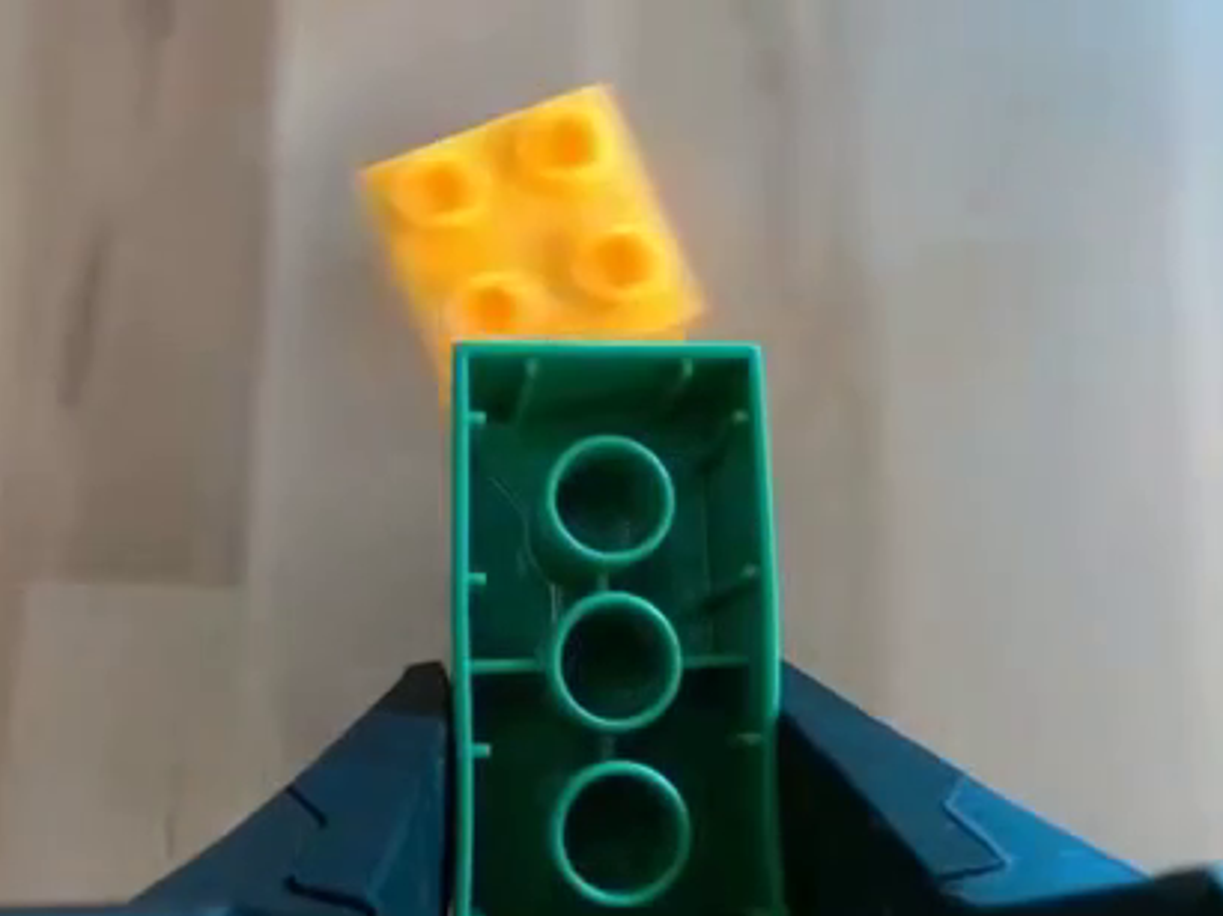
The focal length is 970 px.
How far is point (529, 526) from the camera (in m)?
0.095
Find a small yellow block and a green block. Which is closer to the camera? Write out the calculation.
Small yellow block: at (532, 198), depth ≈ 11.7 cm
Green block: at (612, 759), depth ≈ 9.1 cm
Compare the depths: 9.1 < 11.7
Closer: green block
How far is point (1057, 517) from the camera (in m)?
0.139
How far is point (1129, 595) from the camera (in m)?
0.138
